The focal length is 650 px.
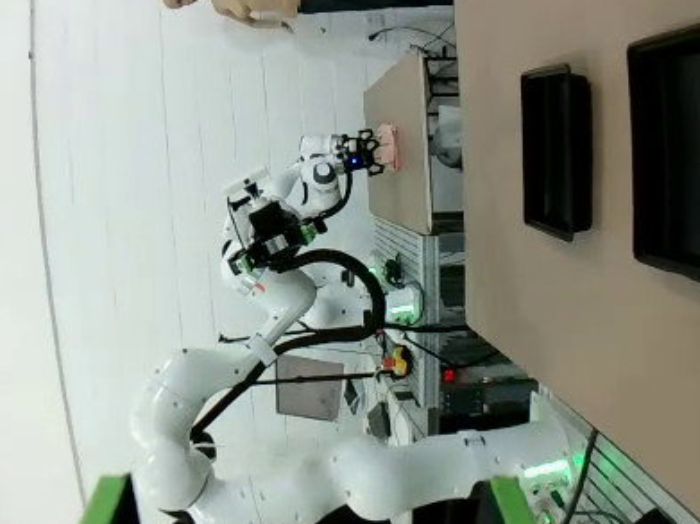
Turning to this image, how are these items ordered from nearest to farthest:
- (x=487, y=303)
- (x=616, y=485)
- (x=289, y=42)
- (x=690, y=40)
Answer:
1. (x=690, y=40)
2. (x=616, y=485)
3. (x=487, y=303)
4. (x=289, y=42)

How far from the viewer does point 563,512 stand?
965 millimetres

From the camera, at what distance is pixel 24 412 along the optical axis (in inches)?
129.86

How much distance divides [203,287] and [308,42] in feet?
4.987

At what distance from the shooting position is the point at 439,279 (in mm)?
2097

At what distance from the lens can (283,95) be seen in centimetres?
350.9

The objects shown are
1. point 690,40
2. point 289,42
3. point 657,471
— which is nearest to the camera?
point 690,40

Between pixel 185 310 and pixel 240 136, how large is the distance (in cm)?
101.9

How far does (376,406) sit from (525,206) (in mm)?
1964

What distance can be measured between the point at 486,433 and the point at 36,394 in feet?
10.151

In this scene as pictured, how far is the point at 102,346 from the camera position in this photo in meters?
3.400

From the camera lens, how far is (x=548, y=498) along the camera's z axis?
98.9 centimetres

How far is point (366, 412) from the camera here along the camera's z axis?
287.6 centimetres

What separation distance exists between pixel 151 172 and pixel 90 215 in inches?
16.31

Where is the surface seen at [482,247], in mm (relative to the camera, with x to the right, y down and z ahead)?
(219, -25, 1045)

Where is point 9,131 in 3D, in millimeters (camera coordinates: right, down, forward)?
(-1860, -754, 3145)

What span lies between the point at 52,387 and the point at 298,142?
1.984m

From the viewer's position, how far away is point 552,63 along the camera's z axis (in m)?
0.728

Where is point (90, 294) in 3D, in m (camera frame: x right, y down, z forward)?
(-1.441, 0.167, 3.357)

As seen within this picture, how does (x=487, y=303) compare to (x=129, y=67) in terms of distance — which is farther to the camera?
(x=129, y=67)

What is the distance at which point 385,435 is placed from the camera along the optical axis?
2555 millimetres

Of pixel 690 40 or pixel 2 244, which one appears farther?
pixel 2 244
